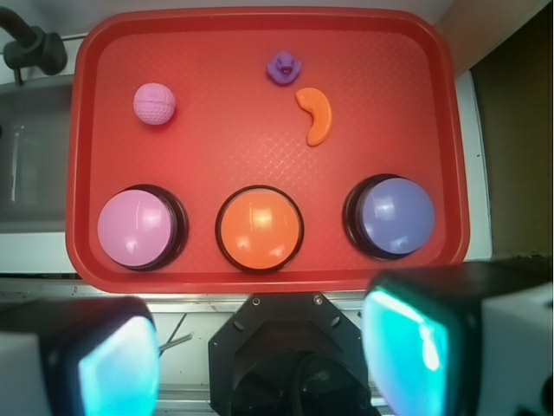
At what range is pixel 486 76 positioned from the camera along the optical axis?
0.299m

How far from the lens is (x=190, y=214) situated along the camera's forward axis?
289 mm

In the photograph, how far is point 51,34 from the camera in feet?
0.904

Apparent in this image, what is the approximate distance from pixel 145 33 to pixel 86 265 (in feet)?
0.841

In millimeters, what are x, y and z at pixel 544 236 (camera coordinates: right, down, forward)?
(265, 23, 242)

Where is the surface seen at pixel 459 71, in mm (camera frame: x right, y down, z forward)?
(212, -152, 289)

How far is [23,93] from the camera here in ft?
0.984

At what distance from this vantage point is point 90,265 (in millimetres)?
279

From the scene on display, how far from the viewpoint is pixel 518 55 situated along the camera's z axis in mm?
251

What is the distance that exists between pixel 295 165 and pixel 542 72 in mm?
247

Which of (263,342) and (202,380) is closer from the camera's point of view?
(263,342)

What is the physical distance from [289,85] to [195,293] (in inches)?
9.23

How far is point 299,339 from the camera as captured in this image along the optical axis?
21.9 cm

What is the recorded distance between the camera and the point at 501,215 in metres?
0.294

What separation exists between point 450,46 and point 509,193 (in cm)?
17.2

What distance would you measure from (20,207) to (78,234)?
8.4 centimetres

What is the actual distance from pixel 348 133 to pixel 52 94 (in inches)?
13.00

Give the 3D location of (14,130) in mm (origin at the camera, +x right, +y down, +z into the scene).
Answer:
(-281, -92, 297)

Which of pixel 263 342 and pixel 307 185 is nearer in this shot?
pixel 263 342

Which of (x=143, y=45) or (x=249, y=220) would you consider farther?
(x=143, y=45)

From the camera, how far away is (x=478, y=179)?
12.19 inches
